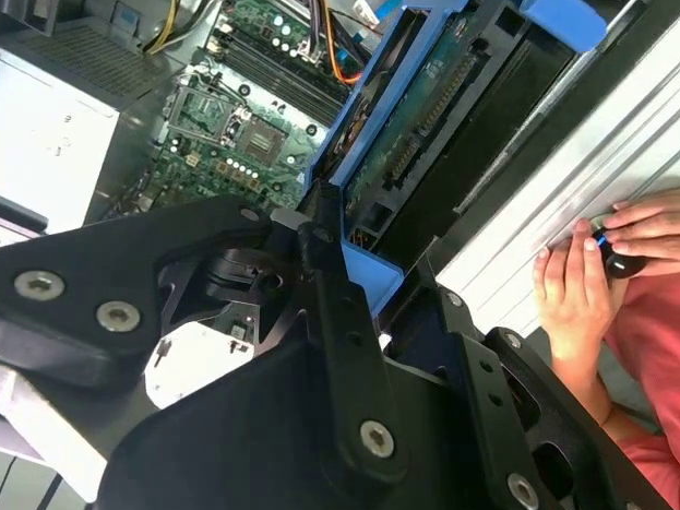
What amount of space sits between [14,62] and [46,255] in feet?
0.92

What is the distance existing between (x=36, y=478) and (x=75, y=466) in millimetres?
1482

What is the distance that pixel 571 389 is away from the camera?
2.086 ft

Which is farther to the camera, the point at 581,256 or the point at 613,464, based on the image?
the point at 581,256

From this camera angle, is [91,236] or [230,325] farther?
[230,325]

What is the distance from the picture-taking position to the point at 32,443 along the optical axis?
0.07m

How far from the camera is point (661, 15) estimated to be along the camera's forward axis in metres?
0.24

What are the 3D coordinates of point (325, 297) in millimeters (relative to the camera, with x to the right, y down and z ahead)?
(-3, 9, 91)

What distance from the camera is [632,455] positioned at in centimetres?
63.7

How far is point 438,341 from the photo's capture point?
0.11 m

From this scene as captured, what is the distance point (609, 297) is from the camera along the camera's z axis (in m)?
0.52

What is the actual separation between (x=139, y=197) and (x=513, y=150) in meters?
0.37

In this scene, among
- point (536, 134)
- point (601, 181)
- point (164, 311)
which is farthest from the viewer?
point (601, 181)

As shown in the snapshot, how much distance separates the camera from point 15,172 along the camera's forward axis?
12.27 inches

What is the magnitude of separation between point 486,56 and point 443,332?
7.0cm

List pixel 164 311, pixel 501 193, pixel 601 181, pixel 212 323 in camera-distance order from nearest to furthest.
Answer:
pixel 164 311, pixel 501 193, pixel 212 323, pixel 601 181

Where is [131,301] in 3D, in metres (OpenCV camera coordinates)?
(-0.035, 0.008, 0.072)

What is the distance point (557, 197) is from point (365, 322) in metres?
0.49

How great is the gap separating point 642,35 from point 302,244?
0.26m

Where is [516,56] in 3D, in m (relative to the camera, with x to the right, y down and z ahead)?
(0.043, -0.049, 0.105)

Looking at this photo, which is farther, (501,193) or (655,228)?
(655,228)

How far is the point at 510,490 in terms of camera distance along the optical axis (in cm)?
7.0

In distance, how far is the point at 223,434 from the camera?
0.07m
